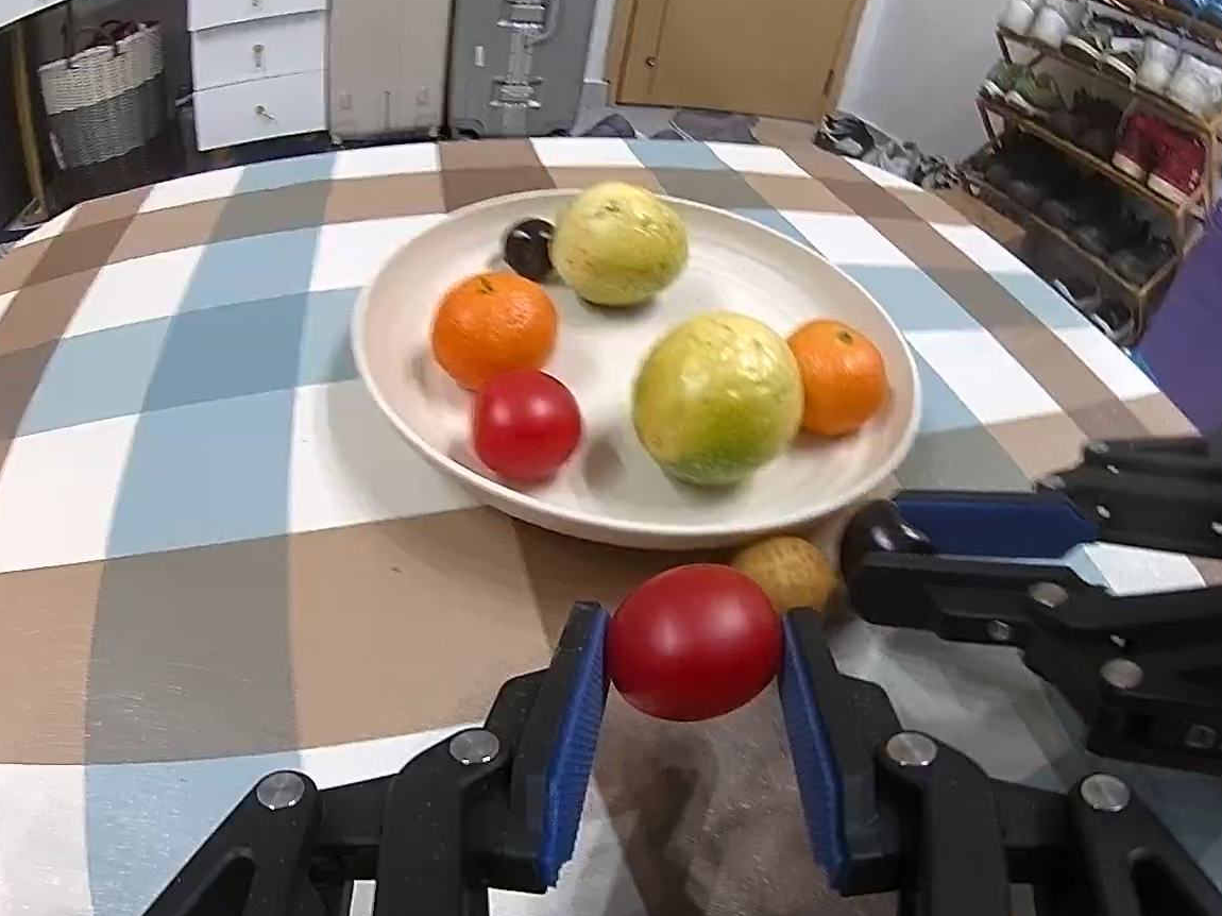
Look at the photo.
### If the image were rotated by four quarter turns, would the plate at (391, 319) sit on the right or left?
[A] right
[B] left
B

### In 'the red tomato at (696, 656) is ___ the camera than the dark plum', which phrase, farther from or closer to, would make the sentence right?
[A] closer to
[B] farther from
A

